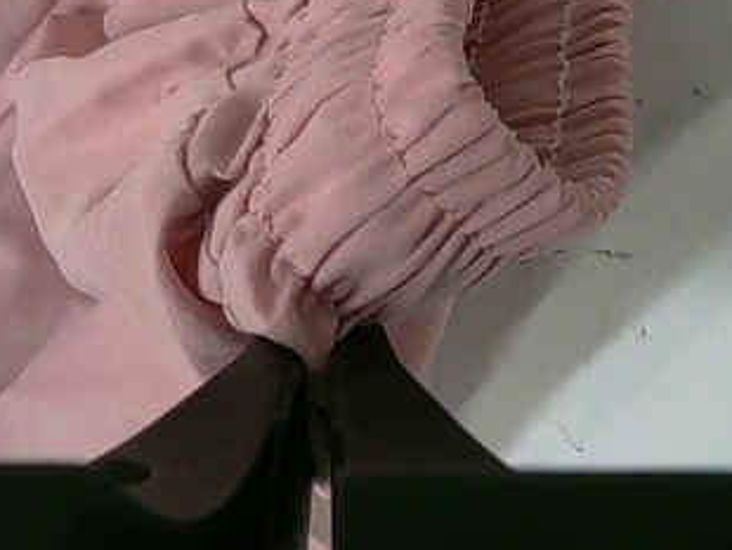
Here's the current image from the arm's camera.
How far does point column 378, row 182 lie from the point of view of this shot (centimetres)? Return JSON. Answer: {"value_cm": 12.1}
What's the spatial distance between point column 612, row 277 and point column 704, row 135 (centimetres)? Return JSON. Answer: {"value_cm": 5.3}
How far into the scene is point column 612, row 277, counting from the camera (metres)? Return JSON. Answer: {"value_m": 0.266}
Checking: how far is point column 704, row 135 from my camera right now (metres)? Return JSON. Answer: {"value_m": 0.230}
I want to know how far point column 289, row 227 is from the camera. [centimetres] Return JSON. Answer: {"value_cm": 12.5}
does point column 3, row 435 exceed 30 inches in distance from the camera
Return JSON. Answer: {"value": false}
